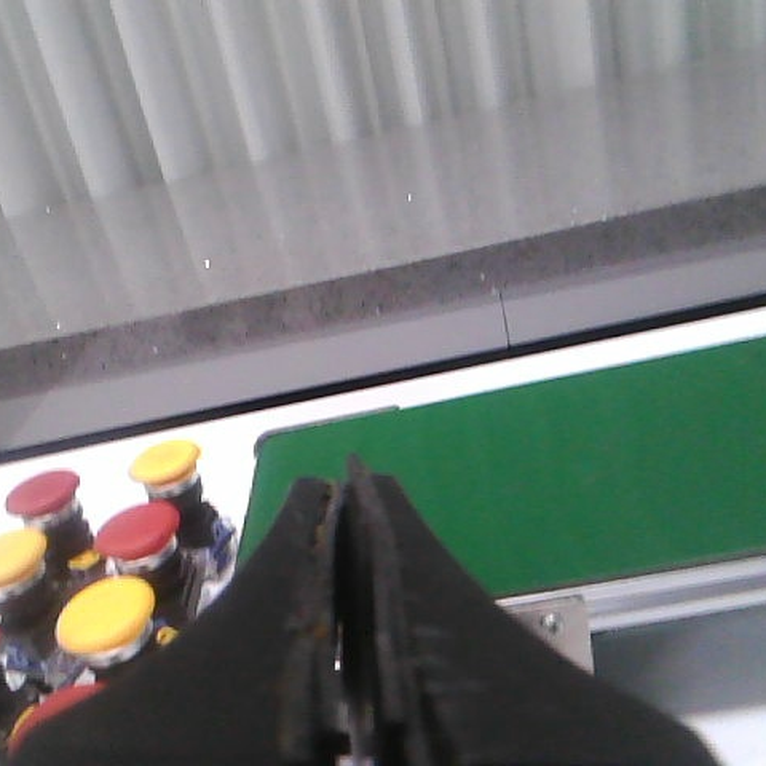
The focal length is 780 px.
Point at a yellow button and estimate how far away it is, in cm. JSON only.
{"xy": [107, 615], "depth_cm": 30.6}
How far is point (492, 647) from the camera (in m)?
0.07
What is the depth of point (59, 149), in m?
1.04
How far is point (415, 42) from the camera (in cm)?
98.8
